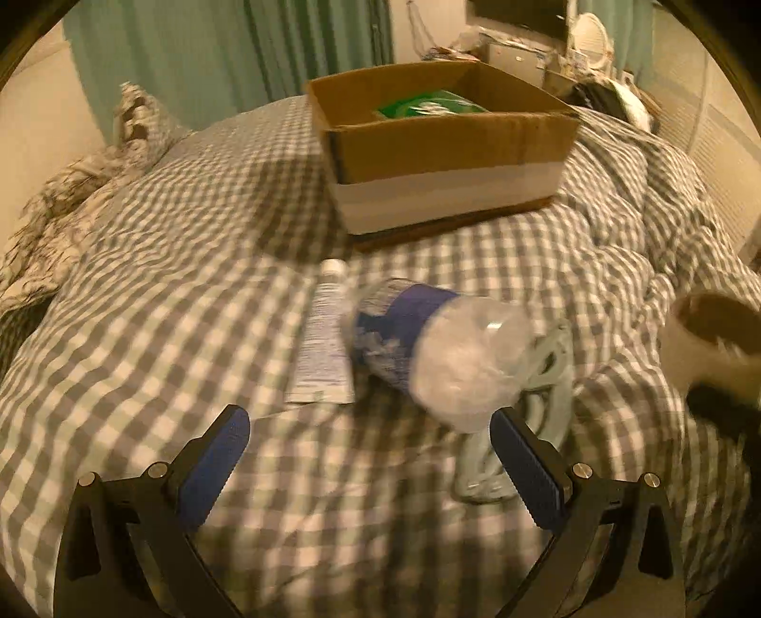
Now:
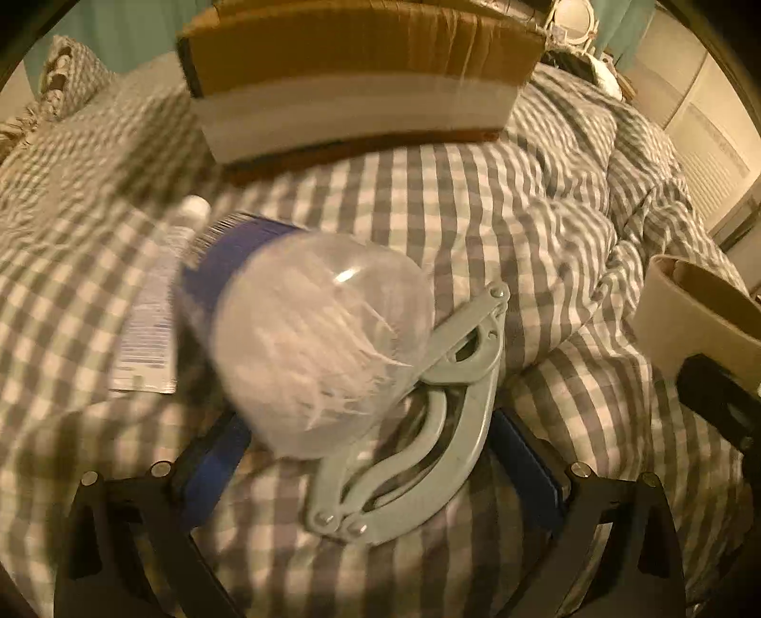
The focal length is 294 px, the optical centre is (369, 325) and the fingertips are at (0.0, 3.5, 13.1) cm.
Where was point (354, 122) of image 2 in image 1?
[453, 206]
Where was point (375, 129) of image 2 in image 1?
[467, 210]
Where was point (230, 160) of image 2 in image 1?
[361, 233]
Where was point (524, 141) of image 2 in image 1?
[573, 200]
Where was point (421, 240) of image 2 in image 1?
[509, 295]
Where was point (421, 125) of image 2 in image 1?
[498, 203]
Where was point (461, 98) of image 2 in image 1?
[525, 179]
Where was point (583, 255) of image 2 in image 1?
[623, 294]
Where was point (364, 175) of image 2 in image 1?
[462, 246]
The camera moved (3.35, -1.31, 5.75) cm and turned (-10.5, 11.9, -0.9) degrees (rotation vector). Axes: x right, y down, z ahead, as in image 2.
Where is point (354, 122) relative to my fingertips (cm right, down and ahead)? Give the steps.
In image 1: (453, 206)
Lens distortion: too large to triangulate
Depth by eye ≈ 14.1 cm
Right of the camera ≈ -0.9 cm
Down from the camera ≈ -11.8 cm
From the fingertips = (right, down, depth) − fingertips = (-0.9, -11.8, 14.1) − (0.0, 3.5, 13.1) = (-0.9, -15.3, 1.0) cm
Would the fingertips close on that exact spot? no
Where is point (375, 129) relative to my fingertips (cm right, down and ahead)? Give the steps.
In image 1: (467, 210)
Lens distortion: too large to triangulate
Depth by eye ≈ 15.1 cm
Right of the camera ≈ 0.4 cm
Down from the camera ≈ -12.1 cm
From the fingertips = (right, down, depth) − fingertips = (0.4, -12.1, 15.1) − (0.0, 3.5, 13.1) = (0.4, -15.6, 2.0) cm
Would the fingertips close on that exact spot? no
